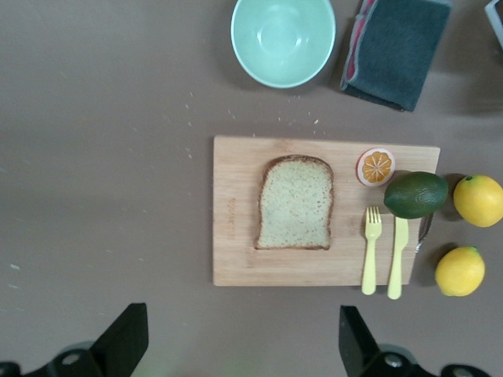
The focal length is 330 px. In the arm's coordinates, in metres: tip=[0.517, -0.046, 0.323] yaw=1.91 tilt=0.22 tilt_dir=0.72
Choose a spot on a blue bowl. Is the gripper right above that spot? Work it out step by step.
Blue bowl: at (281, 29)
Spot straight below the gripper: (239, 168)
Error right in the image: about 0.059 m
Error up in the image: about 0.177 m
Image right, in the arm's axes = (cos(yaw), sin(yaw)) = (cos(1.91), sin(1.91)) = (-0.333, 0.943)
Image up, in the arm's axes = (-sin(yaw), cos(yaw)) = (-0.943, -0.333)
Move = error right * image right + error up * image up = 0.059 * (-0.333, 0.943) + 0.177 * (-0.943, -0.333) = (-0.187, -0.003) m
Target = tip + move = (0.517, -0.046) + (-0.187, -0.003) = (0.330, -0.049) m
Length of the move = sqrt((-0.187)^2 + (-0.003)^2) = 0.187 m
Lined up (within 0.02 m)? 0.187 >= 0.02, so no
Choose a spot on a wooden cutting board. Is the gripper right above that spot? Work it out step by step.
Wooden cutting board: at (240, 157)
Spot straight below the gripper: (239, 168)
Error right in the image: about 0.003 m
Error up in the image: about 0.015 m
Image right, in the arm's axes = (cos(yaw), sin(yaw)) = (cos(1.91), sin(1.91)) = (-0.333, 0.943)
Image up, in the arm's axes = (-sin(yaw), cos(yaw)) = (-0.943, -0.333)
Move = error right * image right + error up * image up = 0.003 * (-0.333, 0.943) + 0.015 * (-0.943, -0.333) = (-0.015, -0.002) m
Target = tip + move = (0.517, -0.046) + (-0.015, -0.002) = (0.502, -0.048) m
Length of the move = sqrt((-0.015)^2 + (-0.002)^2) = 0.015 m
Lined up (within 0.02 m)? 0.015 < 0.02, so yes
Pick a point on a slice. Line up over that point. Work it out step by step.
Slice: at (296, 189)
Spot straight below the gripper: (239, 168)
Error right in the image: about 0.080 m
Error up in the image: about -0.032 m
Image right, in the arm's axes = (cos(yaw), sin(yaw)) = (cos(1.91), sin(1.91)) = (-0.333, 0.943)
Image up, in the arm's axes = (-sin(yaw), cos(yaw)) = (-0.943, -0.333)
Move = error right * image right + error up * image up = 0.080 * (-0.333, 0.943) + (-0.032) * (-0.943, -0.333) = (0.004, 0.086) m
Target = tip + move = (0.517, -0.046) + (0.004, 0.086) = (0.521, 0.040) m
Length of the move = sqrt(0.004^2 + 0.086^2) = 0.086 m
Lined up before moving (within 0.02 m)? 0.086 >= 0.02, so no
